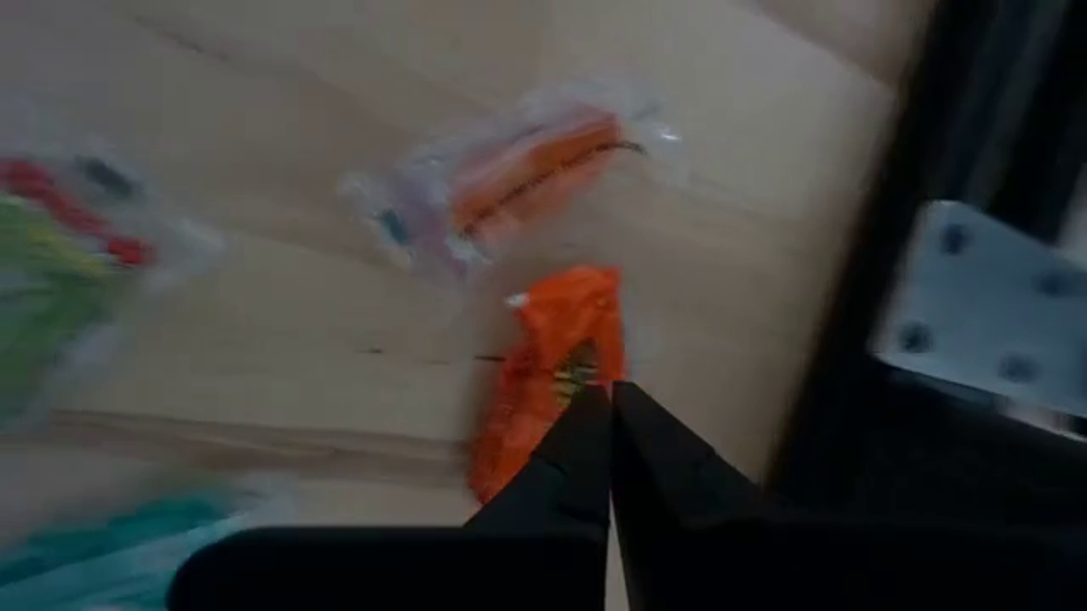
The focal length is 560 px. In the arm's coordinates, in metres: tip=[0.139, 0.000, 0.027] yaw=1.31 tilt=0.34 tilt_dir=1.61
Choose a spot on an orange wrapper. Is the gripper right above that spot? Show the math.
Orange wrapper: at (568, 357)
Where the gripper would land: (541, 341)
Error right in the image ≈ 0.008 m
Error up in the image ≈ -0.005 m
Image right, in the arm's axes = (cos(yaw), sin(yaw)) = (cos(1.31), sin(1.31)) = (0.258, 0.966)
Image up, in the arm's axes = (-sin(yaw), cos(yaw)) = (-0.966, 0.258)
Move = error right × image right + error up × image up = 0.008 × (0.258, 0.966) + (-0.005) × (-0.966, 0.258) = (0.007, 0.006) m
New position = tip + move = (0.139, 0.000) + (0.007, 0.006) = (0.146, 0.006) m
Length of the move = √(0.007² + 0.006²) = 0.009 m
Lined up (within 0.02 m)? 0.009 < 0.02, so yes
